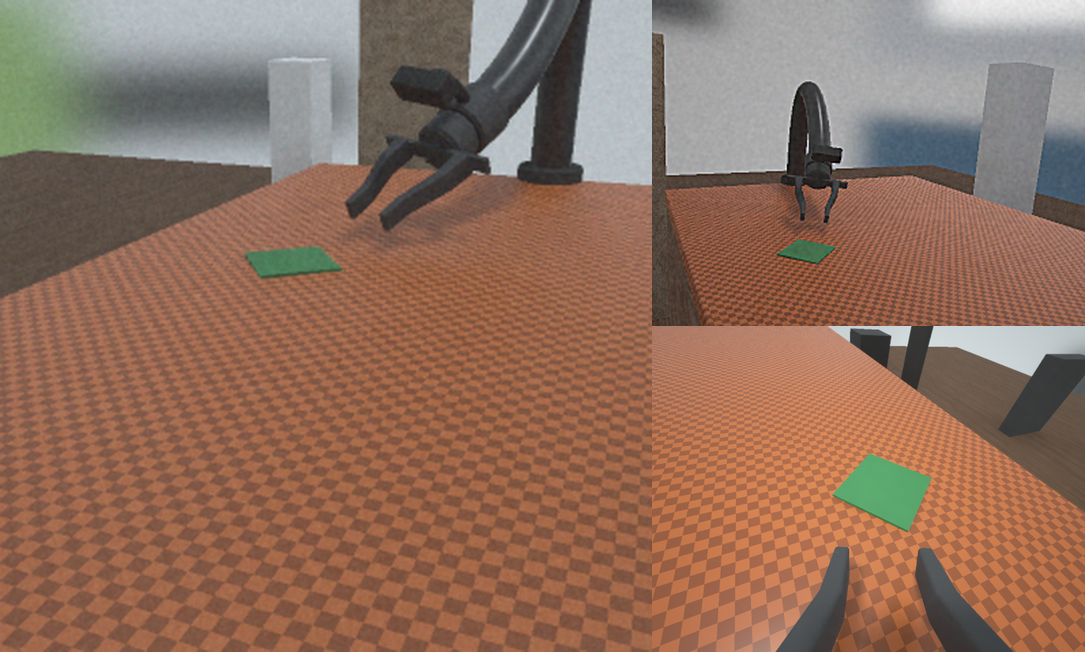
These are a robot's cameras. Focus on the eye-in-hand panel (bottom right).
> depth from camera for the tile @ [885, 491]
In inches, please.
I'd say 7.5in.
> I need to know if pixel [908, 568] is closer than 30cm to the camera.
Yes.
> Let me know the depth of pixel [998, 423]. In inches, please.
I'd say 86.3in.
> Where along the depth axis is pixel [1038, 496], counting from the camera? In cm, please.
I'd say 21.2cm.
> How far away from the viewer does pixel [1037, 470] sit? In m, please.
Roughly 1.643m.
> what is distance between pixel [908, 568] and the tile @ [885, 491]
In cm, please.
I get 7.4cm.
